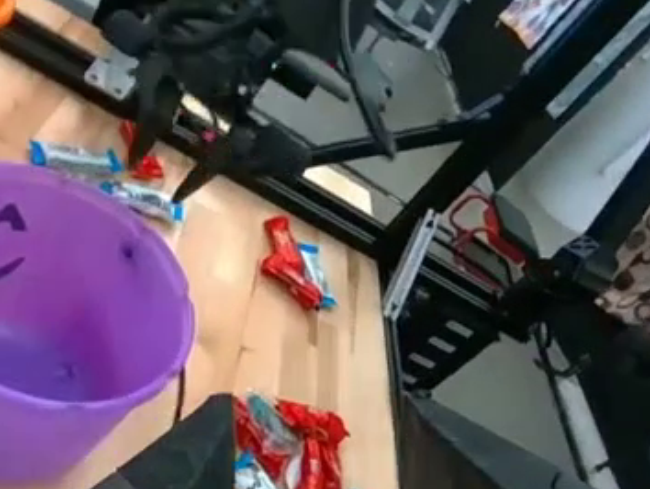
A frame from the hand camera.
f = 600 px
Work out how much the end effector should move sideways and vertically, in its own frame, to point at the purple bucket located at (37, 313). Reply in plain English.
To center the purple bucket located at (37, 313) on the tool axis, the gripper moves 18.2 centimeters left and 9.4 centimeters down.
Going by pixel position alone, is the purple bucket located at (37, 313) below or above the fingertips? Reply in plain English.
In the picture, the purple bucket located at (37, 313) is above the fingertips.
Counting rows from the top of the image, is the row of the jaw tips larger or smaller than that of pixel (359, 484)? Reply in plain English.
The row number is smaller for the jaw tips.
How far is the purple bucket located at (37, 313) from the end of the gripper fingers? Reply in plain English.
The Euclidean distance from the gripper fingertips to the purple bucket located at (37, 313) is 38.1 centimeters.
